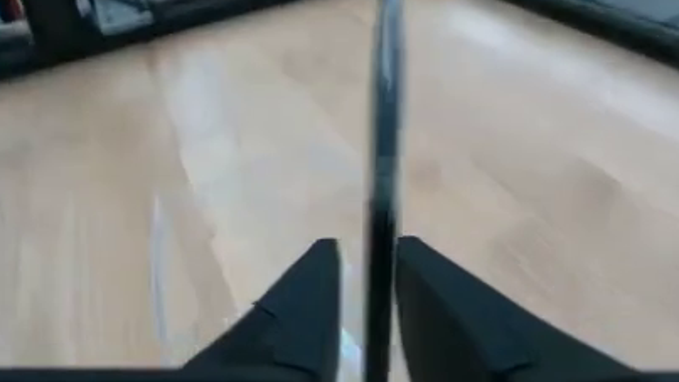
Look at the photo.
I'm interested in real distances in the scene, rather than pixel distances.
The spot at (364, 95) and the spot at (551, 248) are 0.17 m apart.
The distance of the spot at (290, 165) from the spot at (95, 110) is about 0.19 m.
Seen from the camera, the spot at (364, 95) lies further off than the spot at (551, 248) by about 0.13 m.
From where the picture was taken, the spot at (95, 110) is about 0.40 m away.
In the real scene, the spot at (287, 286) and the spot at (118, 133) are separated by 0.32 m, point to point.
